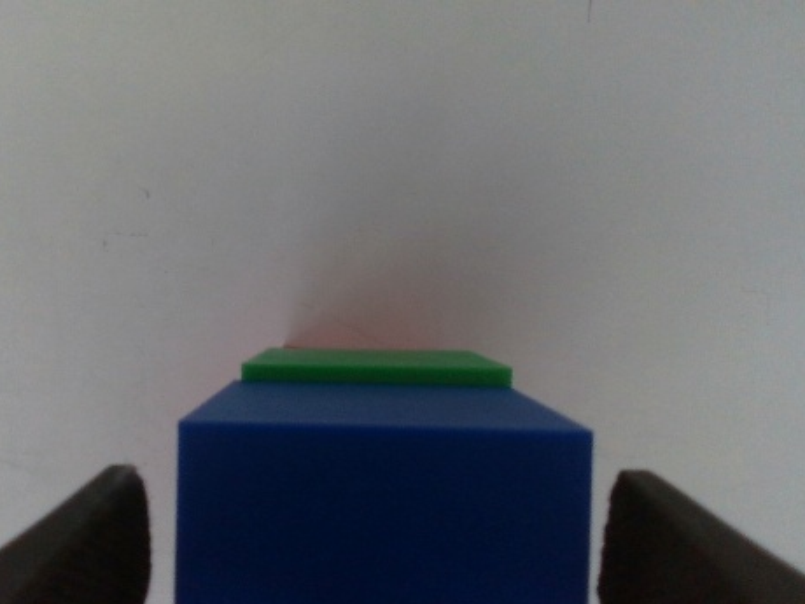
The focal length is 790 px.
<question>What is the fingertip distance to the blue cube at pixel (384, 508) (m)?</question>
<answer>0.003 m</answer>
